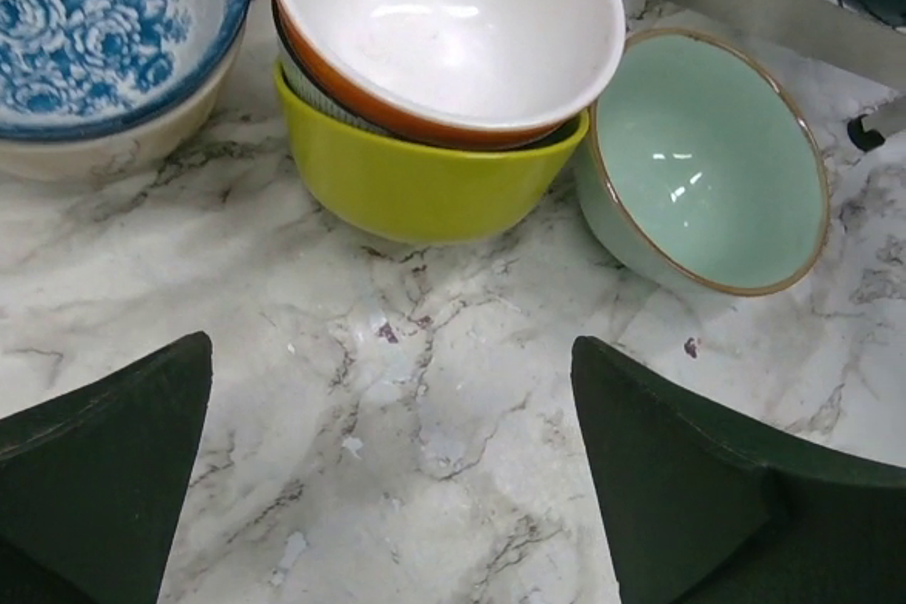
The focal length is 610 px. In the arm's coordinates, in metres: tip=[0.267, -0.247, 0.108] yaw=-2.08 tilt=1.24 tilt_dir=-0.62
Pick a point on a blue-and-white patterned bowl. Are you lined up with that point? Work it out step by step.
Blue-and-white patterned bowl: pixel (79, 13)
Going straight down, the gripper lands at: (326, 402)
Error right in the image ~ -0.100 m
Error up in the image ~ 0.123 m
Image right, in the arm's axes = (cos(yaw), sin(yaw)) = (cos(-2.08), sin(-2.08)) = (-0.487, -0.873)
Image up, in the arm's axes = (-sin(yaw), cos(yaw)) = (0.873, -0.487)
Move = error right * image right + error up * image up = -0.100 * (-0.487, -0.873) + 0.123 * (0.873, -0.487) = (0.156, 0.027) m
Goal = tip + move = (0.267, -0.247) + (0.156, 0.027) = (0.423, -0.220) m
Length of the move = sqrt(0.156**2 + 0.027**2) = 0.158 m
Lined up (within 0.02 m)? 0.158 >= 0.02, so no
